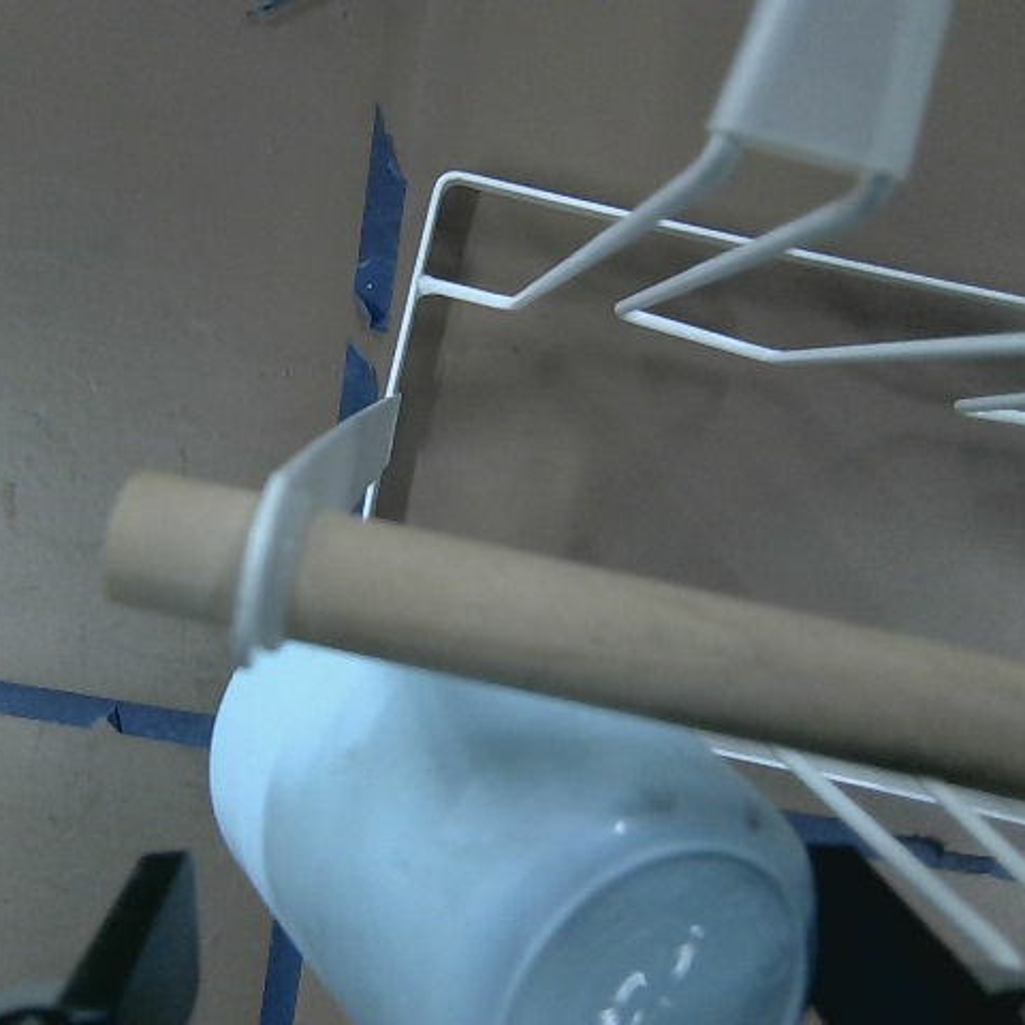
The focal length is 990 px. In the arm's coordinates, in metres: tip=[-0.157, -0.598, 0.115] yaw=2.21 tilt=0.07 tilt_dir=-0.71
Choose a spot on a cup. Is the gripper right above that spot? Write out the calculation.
Cup: pixel (479, 855)
Spot straight below the gripper: (492, 678)
Offset right in the picture ≈ -0.002 m
Offset up in the picture ≈ 0.019 m (measured in the arm's xy plane; from this camera angle, the point appears below the landing spot)
Picture right, in the arm's axes = (cos(yaw), sin(yaw)) = (cos(2.21), sin(2.21)) = (-0.597, 0.803)
Picture up, in the arm's axes = (-sin(yaw), cos(yaw)) = (-0.803, -0.597)
Move = offset right × picture right + offset up × picture up = -0.002 × (-0.597, 0.803) + 0.019 × (-0.803, -0.597) = (-0.014, -0.013) m
Goal = tip + move = (-0.157, -0.598) + (-0.014, -0.013) = (-0.171, -0.611) m
Distance to move = √((-0.014)² + (-0.013)²) = 0.019 m
Lined up (within 0.02 m)? 0.019 < 0.02, so yes
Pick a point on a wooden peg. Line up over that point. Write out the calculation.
Wooden peg: pixel (692, 641)
Spot straight below the gripper: (492, 678)
Offset right in the picture ≈ 0.018 m
Offset up in the picture ≈ 0.054 m
Picture right, in the arm's axes = (cos(yaw), sin(yaw)) = (cos(2.21), sin(2.21)) = (-0.597, 0.803)
Picture up, in the arm's axes = (-sin(yaw), cos(yaw)) = (-0.803, -0.597)
Move = offset right × picture right + offset up × picture up = 0.018 × (-0.597, 0.803) + 0.054 × (-0.803, -0.597) = (-0.054, -0.018) m
Goal = tip + move = (-0.157, -0.598) + (-0.054, -0.018) = (-0.211, -0.616) m
Distance to move = √((-0.054)² + (-0.018)²) = 0.057 m
Lined up before moving (within 0.02 m)? 0.057 ≥ 0.02, so no
